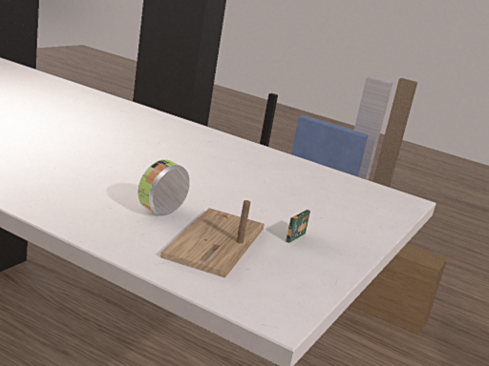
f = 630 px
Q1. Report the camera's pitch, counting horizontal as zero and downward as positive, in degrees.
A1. Approximately 21 deg.

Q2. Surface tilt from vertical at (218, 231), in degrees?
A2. Approximately 90 deg.

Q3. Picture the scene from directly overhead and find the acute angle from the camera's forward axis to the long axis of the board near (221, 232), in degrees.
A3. Approximately 14 deg.

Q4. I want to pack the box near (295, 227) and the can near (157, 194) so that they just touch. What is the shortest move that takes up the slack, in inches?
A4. Approximately 6.8 in.

